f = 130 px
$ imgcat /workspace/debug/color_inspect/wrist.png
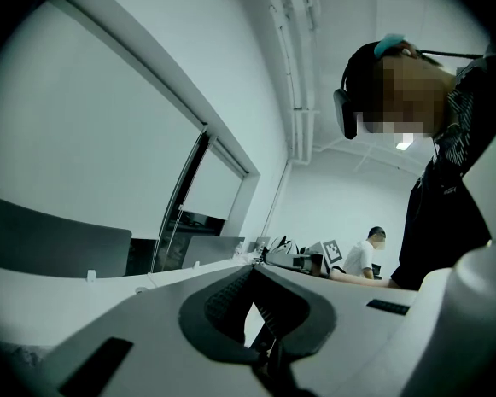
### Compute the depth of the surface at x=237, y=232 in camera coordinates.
1.44m.

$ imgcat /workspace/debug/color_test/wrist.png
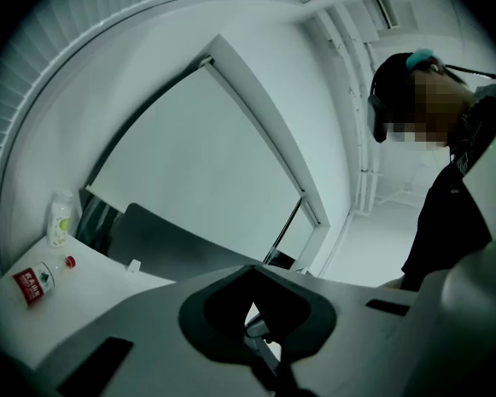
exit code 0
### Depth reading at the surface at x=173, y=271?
0.45m.

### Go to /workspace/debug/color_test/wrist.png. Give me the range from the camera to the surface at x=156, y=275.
0.41m.

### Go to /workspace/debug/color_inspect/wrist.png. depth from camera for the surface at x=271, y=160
1.78m.

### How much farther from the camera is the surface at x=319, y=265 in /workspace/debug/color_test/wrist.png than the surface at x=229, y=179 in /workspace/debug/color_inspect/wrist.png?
0.45m.

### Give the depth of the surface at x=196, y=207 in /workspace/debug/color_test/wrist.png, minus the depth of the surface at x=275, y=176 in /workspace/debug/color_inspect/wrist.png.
-1.59m.

